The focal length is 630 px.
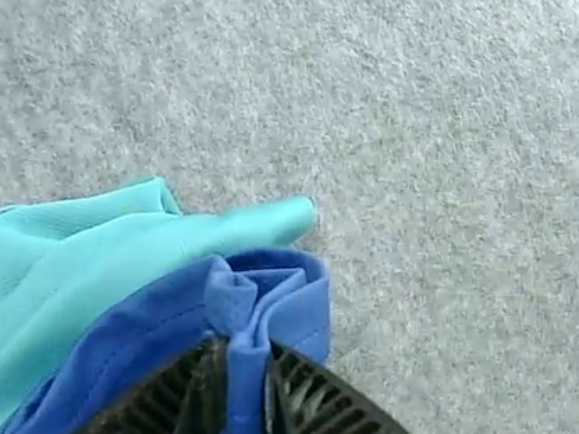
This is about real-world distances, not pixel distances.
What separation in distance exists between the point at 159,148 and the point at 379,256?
0.301ft

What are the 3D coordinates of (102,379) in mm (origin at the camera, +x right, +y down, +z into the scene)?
(-45, 39, 151)

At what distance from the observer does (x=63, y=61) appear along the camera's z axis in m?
0.220

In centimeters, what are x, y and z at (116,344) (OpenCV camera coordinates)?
(-4.2, 3.1, 15.2)

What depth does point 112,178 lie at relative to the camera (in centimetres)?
21.5

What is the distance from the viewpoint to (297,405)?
10.7cm

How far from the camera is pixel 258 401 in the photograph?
0.129 metres

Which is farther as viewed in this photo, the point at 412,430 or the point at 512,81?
the point at 512,81

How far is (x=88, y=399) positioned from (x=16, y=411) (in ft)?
0.077

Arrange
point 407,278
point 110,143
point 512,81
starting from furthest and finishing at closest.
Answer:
point 512,81
point 407,278
point 110,143

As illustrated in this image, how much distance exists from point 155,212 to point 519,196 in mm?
162

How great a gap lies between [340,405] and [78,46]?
16.9cm

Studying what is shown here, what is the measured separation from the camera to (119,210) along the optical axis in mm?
188

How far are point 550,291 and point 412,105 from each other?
0.097 metres

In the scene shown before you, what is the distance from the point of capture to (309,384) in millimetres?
113

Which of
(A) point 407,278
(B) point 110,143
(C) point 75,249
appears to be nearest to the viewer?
(C) point 75,249

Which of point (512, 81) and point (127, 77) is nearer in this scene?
point (127, 77)

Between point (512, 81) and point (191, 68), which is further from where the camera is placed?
point (512, 81)

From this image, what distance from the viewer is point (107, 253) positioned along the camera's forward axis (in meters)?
0.174

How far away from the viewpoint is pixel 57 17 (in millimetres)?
223

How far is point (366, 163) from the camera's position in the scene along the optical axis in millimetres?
251

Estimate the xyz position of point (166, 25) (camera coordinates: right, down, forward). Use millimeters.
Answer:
(-45, -70, 236)
